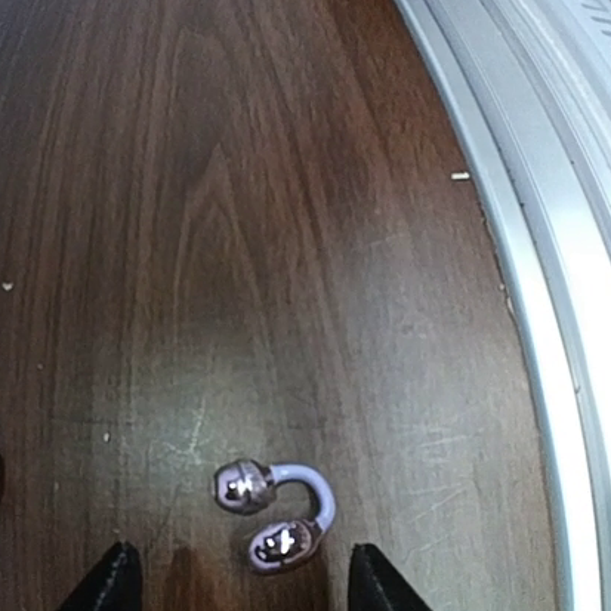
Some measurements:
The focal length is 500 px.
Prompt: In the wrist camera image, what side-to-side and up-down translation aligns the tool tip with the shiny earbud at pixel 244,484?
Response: Left by 0.0 cm, then up by 0.3 cm.

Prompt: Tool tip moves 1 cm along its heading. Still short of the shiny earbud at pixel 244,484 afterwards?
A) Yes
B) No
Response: A) Yes

